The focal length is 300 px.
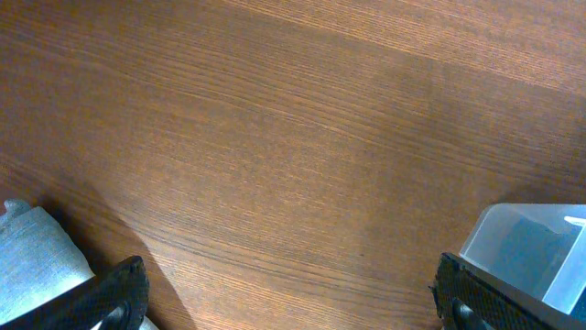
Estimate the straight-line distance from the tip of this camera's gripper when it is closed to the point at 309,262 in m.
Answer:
0.230

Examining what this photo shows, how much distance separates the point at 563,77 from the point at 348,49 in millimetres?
226

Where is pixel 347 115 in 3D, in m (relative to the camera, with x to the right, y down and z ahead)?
(0.057, -0.053, 0.317)

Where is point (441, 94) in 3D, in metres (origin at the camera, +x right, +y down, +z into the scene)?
(0.156, -0.075, 0.313)

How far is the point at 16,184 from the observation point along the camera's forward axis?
330 mm

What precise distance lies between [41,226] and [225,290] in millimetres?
190

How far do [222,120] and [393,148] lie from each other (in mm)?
185

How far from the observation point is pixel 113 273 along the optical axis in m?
0.079

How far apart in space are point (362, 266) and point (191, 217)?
18.8 centimetres

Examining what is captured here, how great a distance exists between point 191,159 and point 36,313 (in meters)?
0.271

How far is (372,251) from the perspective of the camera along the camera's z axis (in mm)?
311

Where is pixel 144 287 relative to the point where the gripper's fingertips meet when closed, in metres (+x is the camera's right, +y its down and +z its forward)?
(-0.047, 0.005, -0.001)

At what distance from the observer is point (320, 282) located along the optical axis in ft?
1.025

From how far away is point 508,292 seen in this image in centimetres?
6.7

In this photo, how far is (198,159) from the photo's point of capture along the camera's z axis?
1.057 feet

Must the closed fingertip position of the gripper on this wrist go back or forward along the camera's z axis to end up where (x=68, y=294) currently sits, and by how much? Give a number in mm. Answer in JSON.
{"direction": "back", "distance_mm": 27}

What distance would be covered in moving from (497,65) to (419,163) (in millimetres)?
133

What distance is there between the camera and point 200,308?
31.7cm

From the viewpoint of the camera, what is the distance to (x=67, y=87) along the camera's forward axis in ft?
1.085

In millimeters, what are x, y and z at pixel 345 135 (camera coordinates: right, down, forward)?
(54, -32, 316)

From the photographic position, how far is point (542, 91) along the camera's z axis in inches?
12.14

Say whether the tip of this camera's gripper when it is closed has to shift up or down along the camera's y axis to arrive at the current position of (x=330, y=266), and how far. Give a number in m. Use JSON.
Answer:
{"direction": "down", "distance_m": 0.072}
